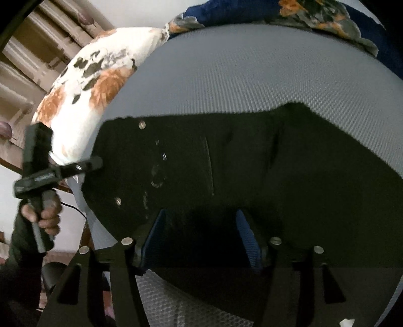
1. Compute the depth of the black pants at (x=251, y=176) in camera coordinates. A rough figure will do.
156 mm
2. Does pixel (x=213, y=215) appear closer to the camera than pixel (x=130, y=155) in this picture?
Yes
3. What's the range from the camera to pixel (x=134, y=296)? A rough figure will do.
42 mm
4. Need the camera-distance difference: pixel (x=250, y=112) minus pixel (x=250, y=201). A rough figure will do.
34 mm
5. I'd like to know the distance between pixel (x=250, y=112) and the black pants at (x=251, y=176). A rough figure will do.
86 mm
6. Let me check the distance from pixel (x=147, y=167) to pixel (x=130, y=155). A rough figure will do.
33 mm
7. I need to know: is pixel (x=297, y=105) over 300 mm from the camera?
No
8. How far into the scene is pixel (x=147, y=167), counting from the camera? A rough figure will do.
197 mm
